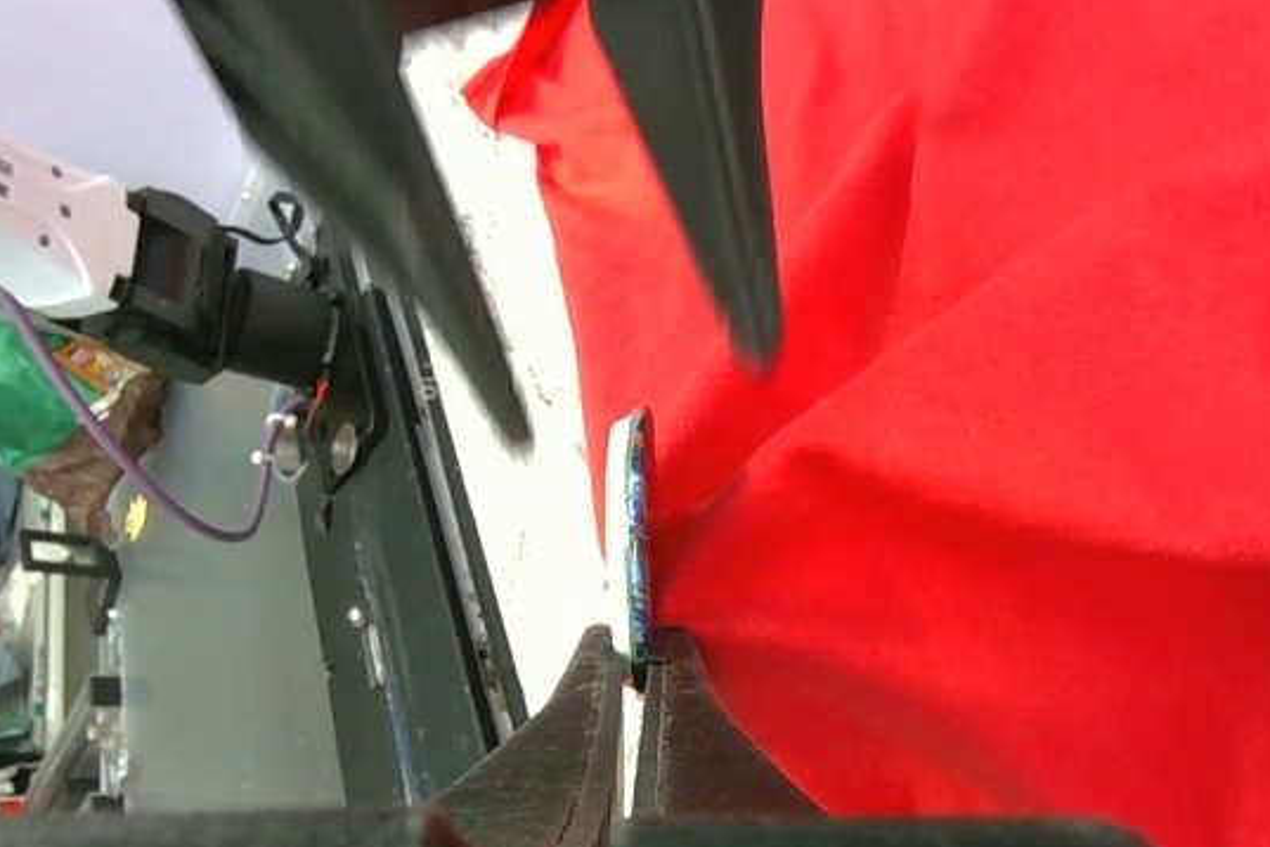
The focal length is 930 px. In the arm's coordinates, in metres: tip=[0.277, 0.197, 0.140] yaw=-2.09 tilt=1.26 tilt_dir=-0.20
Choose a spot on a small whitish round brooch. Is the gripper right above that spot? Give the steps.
Small whitish round brooch: pixel (625, 505)
Going straight down, the gripper lands at: (993, 690)
Offset right in the image ≈ 0.016 m (as if seen from straight overhead; perspective puts the point's pixel left of the landing spot)
Offset up in the image ≈ 0.017 m
Image right, in the arm's axes = (cos(yaw), sin(yaw)) = (cos(-2.09), sin(-2.09)) = (-0.496, -0.868)
Image up, in the arm's axes = (-sin(yaw), cos(yaw)) = (0.868, -0.496)
Move = offset right × image right + offset up × image up = 0.016 × (-0.496, -0.868) + 0.017 × (0.868, -0.496) = (0.007, -0.022) m
Target = tip + move = (0.277, 0.197) + (0.007, -0.022) = (0.284, 0.175) m
Distance to move = √(0.007² + (-0.022)²) = 0.023 m
Lined up (within 0.02 m)? 0.023 ≥ 0.02, so no
